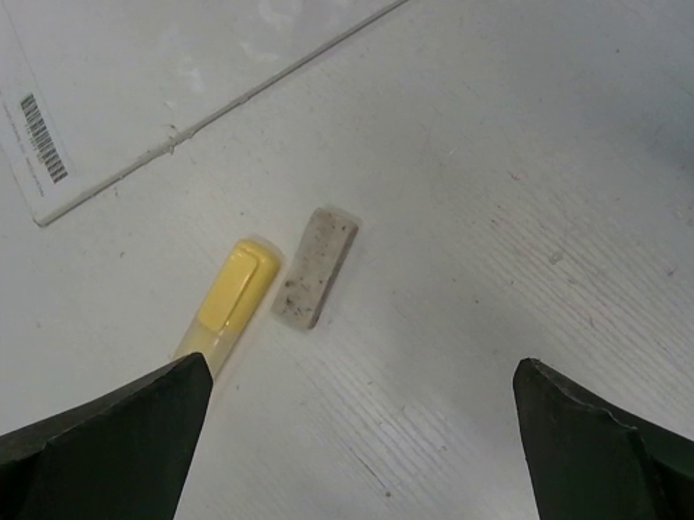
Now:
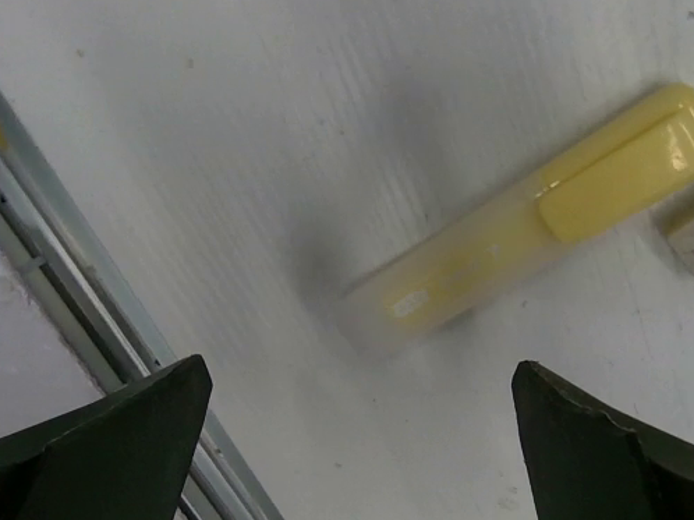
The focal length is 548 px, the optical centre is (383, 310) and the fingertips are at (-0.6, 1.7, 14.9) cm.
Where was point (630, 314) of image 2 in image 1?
[295, 367]
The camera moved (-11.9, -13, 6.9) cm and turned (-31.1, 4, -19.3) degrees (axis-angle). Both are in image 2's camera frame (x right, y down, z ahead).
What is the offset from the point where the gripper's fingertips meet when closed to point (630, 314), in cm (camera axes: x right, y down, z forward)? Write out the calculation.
Same point in image 1: (295, 367)
Lens distortion: small
Corrected for the turn = (295, 367) rotated by (31.1, -4, 19.3) degrees = (282, 11)
Parallax in x = 282 − 630 = -348 px
Pixels from centre = 282 − 383 = -101 px
Depth = (focal length × move right − pixels from centre × move ahead) ÷ parallax = (548 × (-11.9) − (-101) × 6.9) ÷ (-348) = (-6521.2 − (-696.9)) ÷ (-348) = -5824.3 ÷ (-348) = 16.7 cm
Right of the camera = (x − centre x) × depth ÷ focal length = (630 − 383) × 16.7 ÷ 548 = 7.5 cm
Down from the camera = (y − centre y) × depth ÷ focal length = (314 − 310) × 16.7 ÷ 548 = 0.1 cm
Offset = (right, down, depth) − fingertips = (7.5, 0.1, 16.7) − (-0.6, 1.7, 14.9) = (8.1, -1.6, 1.8) cm
Between the fingers? no
